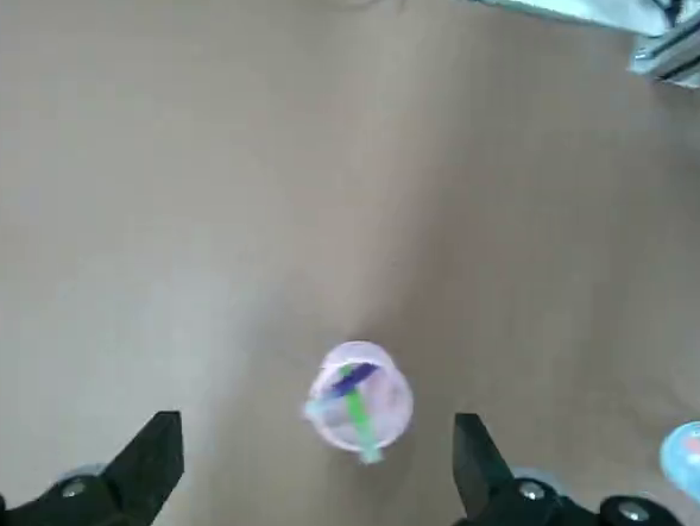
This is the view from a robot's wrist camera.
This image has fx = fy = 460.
Q: Answer this for the image: point 515,519 closer to the camera than point 490,263?
A: yes
Q: Using depth, how far is point 619,30 from point 666,488?
A: 52.4 centimetres
Q: In this picture, how far from the camera is point 619,30?
A: 50.9 centimetres
Q: What distance is point 496,399 from the camera at?
A: 52.7 centimetres
Q: distance camera point 24,125
A: 51.1 centimetres
Q: Please determine how far apart point 24,125 and point 490,263 are.
A: 54.5 centimetres
Q: Tell me how far into the scene point 535,91 sits, measured from the camera.
A: 51.3 centimetres
